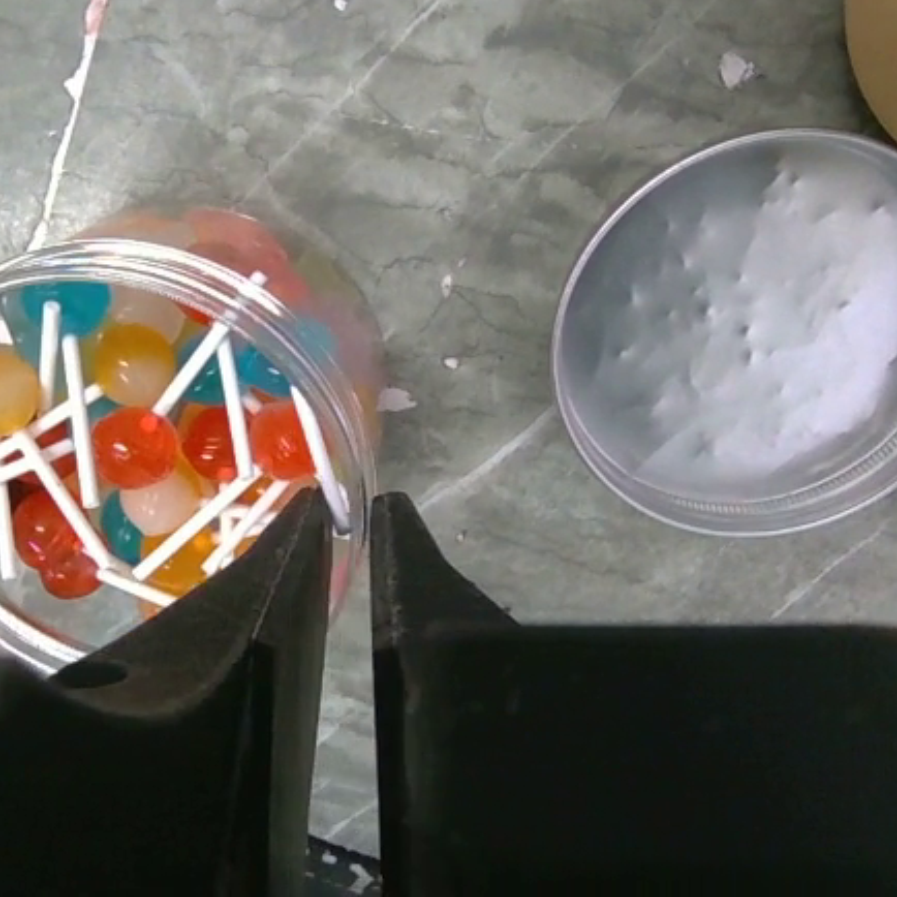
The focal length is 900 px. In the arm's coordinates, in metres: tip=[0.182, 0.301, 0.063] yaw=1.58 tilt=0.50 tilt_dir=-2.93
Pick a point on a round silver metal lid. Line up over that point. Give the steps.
Round silver metal lid: at (776, 313)
Spot straight below the gripper: (355, 503)
Offset right in the picture ≈ 0.081 m
Offset up in the picture ≈ 0.020 m
Picture right, in the arm's axes = (cos(yaw), sin(yaw)) = (cos(1.58), sin(1.58)) = (-0.009, 1.000)
Picture up, in the arm's axes = (-sin(yaw), cos(yaw)) = (-1.000, -0.009)
Move = offset right * picture right + offset up * picture up = 0.081 * (-0.009, 1.000) + 0.020 * (-1.000, -0.009) = (-0.021, 0.081) m
New position = tip + move = (0.182, 0.301) + (-0.021, 0.081) = (0.161, 0.382) m
Length of the move = sqrt((-0.021)^2 + 0.081^2) = 0.084 m
Lined up to begin with (within 0.02 m)? 0.084 >= 0.02, so no
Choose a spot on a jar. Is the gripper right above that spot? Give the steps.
Jar: at (149, 255)
Spot straight below the gripper: (355, 503)
Offset right in the picture ≈ -0.033 m
Offset up in the picture ≈ 0.040 m
Picture right, in the arm's axes = (cos(yaw), sin(yaw)) = (cos(1.58), sin(1.58)) = (-0.009, 1.000)
Picture up, in the arm's axes = (-sin(yaw), cos(yaw)) = (-1.000, -0.009)
Move = offset right * picture right + offset up * picture up = -0.033 * (-0.009, 1.000) + 0.040 * (-1.000, -0.009) = (-0.040, -0.033) m
New position = tip + move = (0.182, 0.301) + (-0.040, -0.033) = (0.142, 0.268) m
Length of the move = sqrt((-0.040)^2 + (-0.033)^2) = 0.052 m
Lined up (within 0.02 m)? 0.052 >= 0.02, so no
